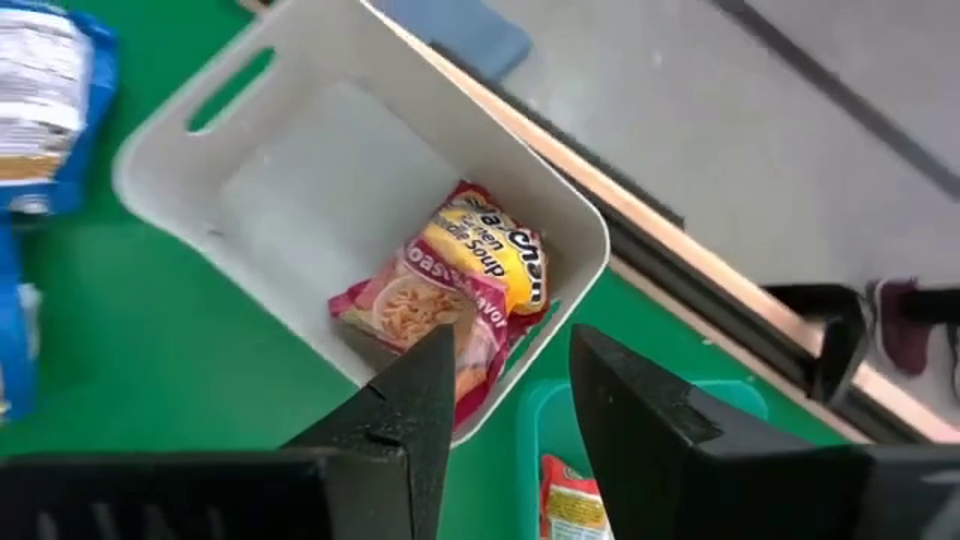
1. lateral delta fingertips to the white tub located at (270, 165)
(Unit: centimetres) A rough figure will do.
It comes to 13 cm to the left.
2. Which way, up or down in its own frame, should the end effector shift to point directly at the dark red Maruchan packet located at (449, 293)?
It's down.
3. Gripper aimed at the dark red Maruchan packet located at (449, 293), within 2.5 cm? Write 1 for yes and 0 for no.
0
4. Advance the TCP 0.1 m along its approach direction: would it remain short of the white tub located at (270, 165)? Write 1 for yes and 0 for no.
1
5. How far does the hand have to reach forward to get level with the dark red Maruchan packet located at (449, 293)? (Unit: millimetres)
That'd be 127 mm.
